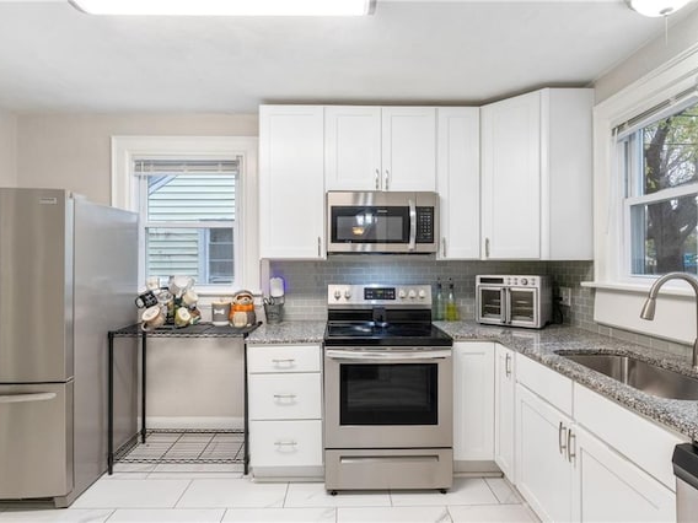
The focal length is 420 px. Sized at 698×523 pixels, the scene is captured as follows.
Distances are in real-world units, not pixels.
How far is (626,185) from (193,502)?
2.93 meters

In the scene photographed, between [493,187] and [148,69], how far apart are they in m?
2.17

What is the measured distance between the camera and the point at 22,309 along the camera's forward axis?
6.83 feet

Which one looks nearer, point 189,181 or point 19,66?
point 19,66

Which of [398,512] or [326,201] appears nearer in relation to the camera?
[398,512]

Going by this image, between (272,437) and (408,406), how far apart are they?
31.4 inches

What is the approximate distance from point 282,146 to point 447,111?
111 cm

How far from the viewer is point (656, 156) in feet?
7.04

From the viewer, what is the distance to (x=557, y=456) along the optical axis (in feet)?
5.71

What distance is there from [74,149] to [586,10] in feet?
10.8

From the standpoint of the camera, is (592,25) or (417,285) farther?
(417,285)

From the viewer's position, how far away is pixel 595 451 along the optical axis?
1.49m

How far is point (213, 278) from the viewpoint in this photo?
10.3 ft

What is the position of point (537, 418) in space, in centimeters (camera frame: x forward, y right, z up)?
(192, 87, -72)

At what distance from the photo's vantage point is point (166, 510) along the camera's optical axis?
2142mm

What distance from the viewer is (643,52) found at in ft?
6.89

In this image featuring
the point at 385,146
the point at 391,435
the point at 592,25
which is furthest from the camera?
the point at 385,146

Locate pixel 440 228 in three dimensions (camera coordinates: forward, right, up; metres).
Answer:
(2.73, 0.60, 0.21)

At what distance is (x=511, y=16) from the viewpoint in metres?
1.84

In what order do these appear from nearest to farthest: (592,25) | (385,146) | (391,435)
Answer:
(592,25) < (391,435) < (385,146)

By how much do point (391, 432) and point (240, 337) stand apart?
50.1 inches

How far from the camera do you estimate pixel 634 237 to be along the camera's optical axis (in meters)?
2.31

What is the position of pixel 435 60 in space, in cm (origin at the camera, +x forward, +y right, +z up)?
(223, 46, 107)
